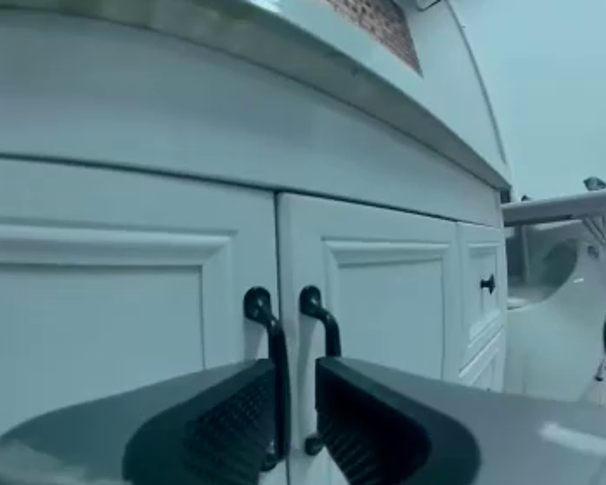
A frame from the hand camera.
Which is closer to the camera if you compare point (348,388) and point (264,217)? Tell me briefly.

Point (348,388), I think.

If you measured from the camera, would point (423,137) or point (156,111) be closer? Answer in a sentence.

That's point (156,111).

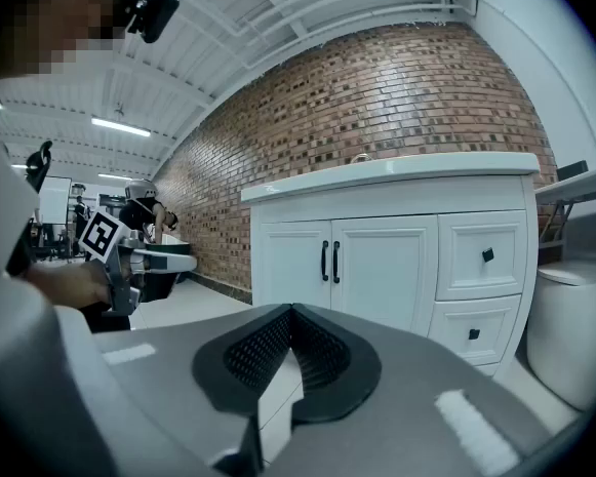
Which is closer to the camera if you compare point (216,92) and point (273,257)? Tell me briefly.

Point (273,257), I think.

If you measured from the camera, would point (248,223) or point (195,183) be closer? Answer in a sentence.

That's point (248,223).

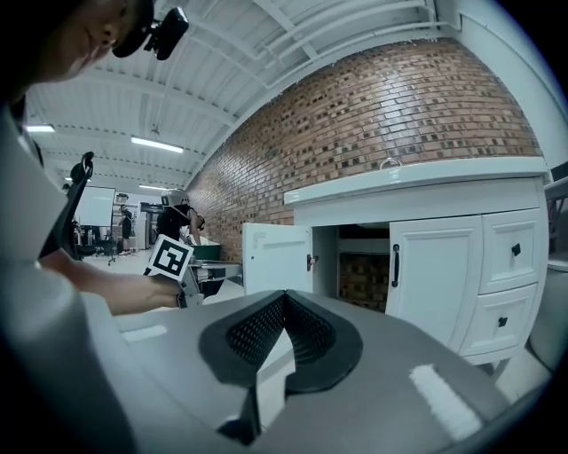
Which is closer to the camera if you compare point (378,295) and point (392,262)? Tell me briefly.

Point (392,262), I think.

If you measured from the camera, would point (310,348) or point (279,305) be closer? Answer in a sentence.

That's point (310,348).

